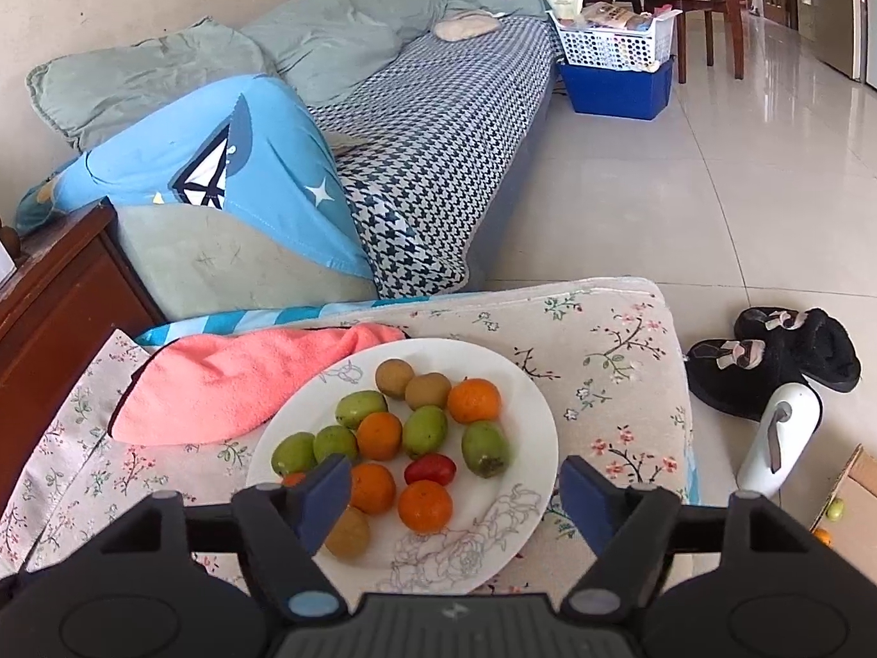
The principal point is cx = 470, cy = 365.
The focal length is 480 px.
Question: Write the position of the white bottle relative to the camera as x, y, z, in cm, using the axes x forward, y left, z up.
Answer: 39.9, -35.0, -6.3

